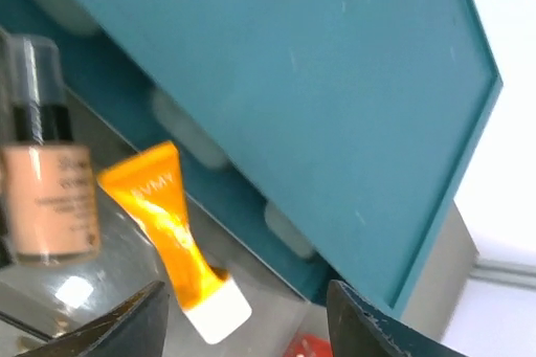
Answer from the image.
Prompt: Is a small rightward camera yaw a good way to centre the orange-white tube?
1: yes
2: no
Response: 2

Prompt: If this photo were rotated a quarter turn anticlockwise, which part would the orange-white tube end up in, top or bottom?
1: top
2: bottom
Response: 2

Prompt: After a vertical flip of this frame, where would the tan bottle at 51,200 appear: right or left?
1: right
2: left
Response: 2

